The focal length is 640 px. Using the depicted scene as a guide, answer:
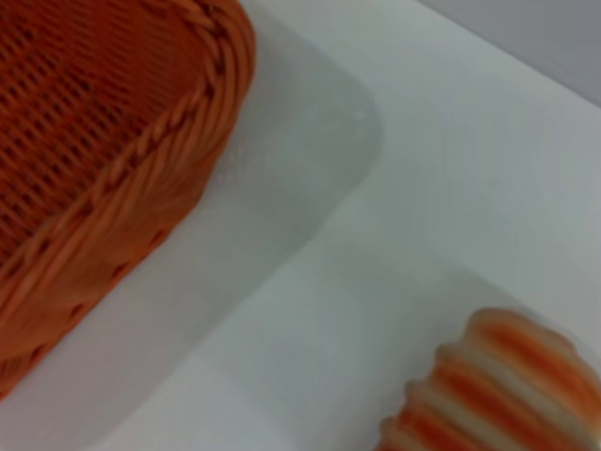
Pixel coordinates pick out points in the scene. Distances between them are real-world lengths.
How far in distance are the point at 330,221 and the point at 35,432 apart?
0.14 metres

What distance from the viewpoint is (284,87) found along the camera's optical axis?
0.922 feet

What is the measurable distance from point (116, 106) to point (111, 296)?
0.08 metres

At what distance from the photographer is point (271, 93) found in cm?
28.1

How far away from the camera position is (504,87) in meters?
0.27

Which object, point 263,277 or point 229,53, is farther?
point 263,277

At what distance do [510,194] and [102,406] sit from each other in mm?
174

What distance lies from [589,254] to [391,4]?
13.8cm

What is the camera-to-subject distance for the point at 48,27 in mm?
276

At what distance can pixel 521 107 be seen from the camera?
261mm

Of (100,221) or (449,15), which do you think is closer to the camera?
(100,221)

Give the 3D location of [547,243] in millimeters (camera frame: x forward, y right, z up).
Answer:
(240, 93, -7)

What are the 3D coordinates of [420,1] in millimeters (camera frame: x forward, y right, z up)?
(285, 54, 100)

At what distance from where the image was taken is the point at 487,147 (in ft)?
0.84

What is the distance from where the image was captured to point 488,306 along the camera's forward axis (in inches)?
9.22

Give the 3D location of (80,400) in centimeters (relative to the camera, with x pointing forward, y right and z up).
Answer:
(24.3, -8.2, -6.6)

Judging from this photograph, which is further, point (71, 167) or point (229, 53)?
point (71, 167)

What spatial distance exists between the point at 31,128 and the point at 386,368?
0.18 metres

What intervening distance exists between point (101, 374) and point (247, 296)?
2.44 inches

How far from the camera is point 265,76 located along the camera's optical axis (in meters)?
0.28

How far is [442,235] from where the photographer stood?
247 millimetres
